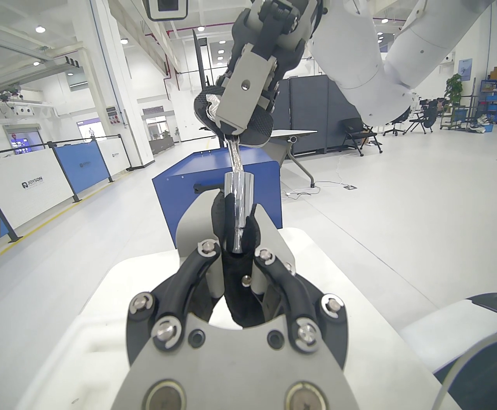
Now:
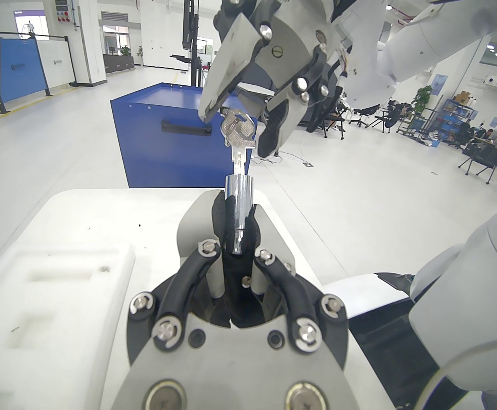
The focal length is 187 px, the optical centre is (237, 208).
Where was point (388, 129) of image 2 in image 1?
[430, 129]
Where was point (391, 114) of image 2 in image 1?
[427, 113]
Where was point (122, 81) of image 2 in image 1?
[166, 158]
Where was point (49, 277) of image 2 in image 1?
[106, 346]
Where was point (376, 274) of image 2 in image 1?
[470, 299]
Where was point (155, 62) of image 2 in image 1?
[190, 136]
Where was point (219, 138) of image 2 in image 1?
hidden
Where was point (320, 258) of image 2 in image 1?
[396, 291]
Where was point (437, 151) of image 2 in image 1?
[493, 135]
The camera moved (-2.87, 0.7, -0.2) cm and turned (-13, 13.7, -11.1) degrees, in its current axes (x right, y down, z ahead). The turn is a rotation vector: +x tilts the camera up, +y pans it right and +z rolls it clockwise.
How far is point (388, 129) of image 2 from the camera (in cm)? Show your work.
Match in image 1: (430, 129)
Lens distortion: too large to triangulate
Estimated depth ~ 549.9 cm
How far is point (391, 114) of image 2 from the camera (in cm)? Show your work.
Match in image 1: (427, 113)
Lens distortion: too large to triangulate
Estimated depth ~ 507.0 cm
